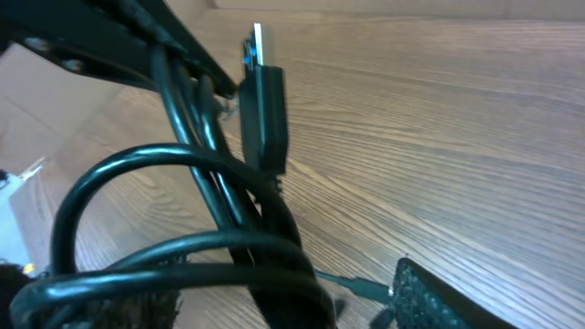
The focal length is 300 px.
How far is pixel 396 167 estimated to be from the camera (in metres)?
0.401

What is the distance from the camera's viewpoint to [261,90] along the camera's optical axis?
0.085 m

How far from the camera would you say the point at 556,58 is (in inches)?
15.87

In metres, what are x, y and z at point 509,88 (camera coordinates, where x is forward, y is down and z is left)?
(0.404, -0.103, -0.302)

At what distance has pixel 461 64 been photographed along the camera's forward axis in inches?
18.04

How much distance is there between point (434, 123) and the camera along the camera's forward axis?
0.418 meters

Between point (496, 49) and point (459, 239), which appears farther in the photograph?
point (496, 49)

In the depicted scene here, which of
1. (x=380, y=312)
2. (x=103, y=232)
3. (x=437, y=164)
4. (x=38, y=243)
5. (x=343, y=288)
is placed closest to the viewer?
(x=380, y=312)

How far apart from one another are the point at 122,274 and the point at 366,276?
1.058ft

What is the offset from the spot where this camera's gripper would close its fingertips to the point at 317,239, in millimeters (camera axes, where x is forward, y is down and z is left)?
(291, 65, -36)

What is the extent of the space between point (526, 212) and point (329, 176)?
0.232 metres

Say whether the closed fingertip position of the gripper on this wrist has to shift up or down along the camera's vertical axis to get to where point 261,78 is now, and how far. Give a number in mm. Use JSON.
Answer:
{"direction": "up", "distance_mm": 59}

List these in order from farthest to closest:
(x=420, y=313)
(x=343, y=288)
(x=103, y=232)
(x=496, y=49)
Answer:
1. (x=103, y=232)
2. (x=496, y=49)
3. (x=343, y=288)
4. (x=420, y=313)

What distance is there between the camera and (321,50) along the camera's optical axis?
2.028 feet

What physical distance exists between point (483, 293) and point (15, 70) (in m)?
1.021

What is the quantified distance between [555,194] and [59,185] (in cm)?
93.8

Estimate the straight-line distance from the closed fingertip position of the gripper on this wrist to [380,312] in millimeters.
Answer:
270

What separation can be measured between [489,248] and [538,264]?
0.041m

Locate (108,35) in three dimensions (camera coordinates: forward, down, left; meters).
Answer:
(0.091, -0.040, 0.056)

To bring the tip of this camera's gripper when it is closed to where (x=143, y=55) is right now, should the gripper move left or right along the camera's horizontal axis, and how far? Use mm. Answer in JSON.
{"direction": "left", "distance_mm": 48}

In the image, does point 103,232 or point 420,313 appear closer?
point 420,313

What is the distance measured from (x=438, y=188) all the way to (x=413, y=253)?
0.088 metres

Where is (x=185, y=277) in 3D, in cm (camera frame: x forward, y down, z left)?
(6.3, 2.5, 2.3)

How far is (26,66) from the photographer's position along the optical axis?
727 millimetres

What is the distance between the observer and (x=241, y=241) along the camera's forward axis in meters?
0.079

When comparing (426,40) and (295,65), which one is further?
(295,65)

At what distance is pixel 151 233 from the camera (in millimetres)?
507
